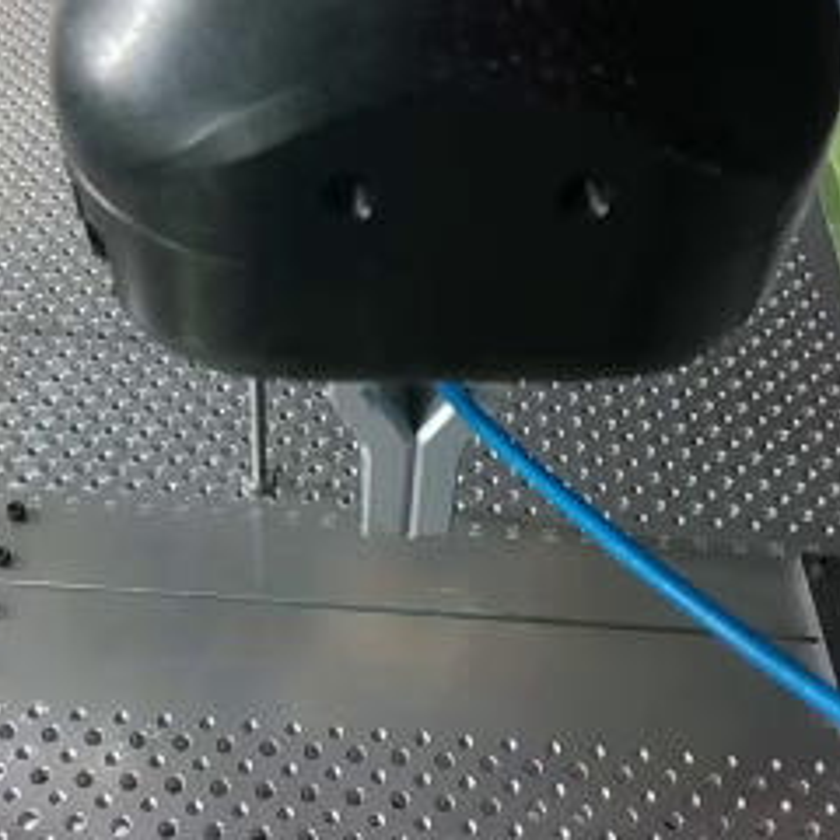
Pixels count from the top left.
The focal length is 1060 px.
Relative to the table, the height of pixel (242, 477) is 0.0in.
